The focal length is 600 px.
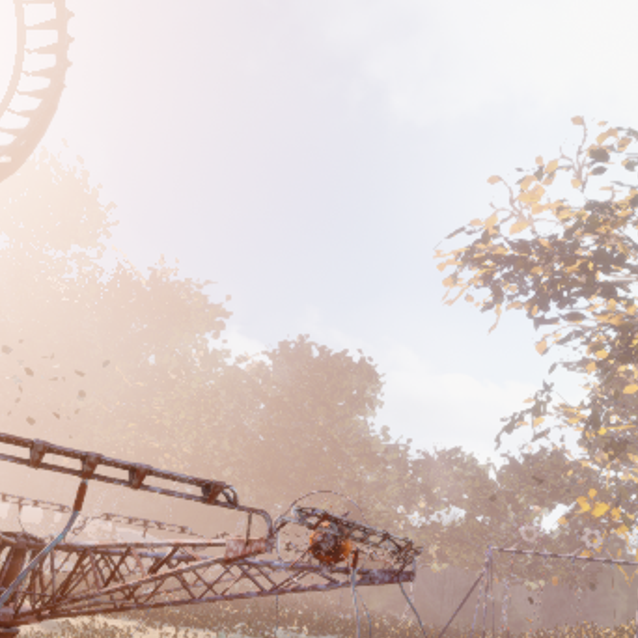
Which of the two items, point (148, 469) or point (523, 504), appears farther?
point (523, 504)

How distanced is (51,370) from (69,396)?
3271 mm

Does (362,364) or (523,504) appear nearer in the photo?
(523,504)

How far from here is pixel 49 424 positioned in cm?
5723

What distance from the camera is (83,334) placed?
71.1 meters

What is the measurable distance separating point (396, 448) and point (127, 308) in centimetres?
3543

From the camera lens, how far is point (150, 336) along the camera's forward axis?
2760 inches

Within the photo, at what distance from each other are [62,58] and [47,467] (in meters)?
21.0

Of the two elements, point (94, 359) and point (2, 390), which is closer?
point (2, 390)

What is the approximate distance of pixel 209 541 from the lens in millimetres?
4459

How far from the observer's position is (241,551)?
4133 mm

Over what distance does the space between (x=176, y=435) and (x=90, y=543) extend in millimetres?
69551

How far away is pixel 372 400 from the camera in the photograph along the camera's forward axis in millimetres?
65098

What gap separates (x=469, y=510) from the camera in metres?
60.6

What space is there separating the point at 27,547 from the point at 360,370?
190 ft

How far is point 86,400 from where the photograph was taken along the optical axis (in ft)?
202

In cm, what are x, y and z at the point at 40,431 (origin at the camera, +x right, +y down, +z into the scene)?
(-2645, 1104, 5596)

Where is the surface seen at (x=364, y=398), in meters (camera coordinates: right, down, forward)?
(5.10, 9.23, 65.81)

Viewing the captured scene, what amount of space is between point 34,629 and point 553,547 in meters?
46.8

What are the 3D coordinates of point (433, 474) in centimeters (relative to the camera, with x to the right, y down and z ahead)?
(1332, 1844, 6762)

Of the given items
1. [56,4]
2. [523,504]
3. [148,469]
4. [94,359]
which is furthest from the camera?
[94,359]

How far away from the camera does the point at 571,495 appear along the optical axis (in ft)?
173

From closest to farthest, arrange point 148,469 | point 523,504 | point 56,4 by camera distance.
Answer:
point 148,469
point 56,4
point 523,504
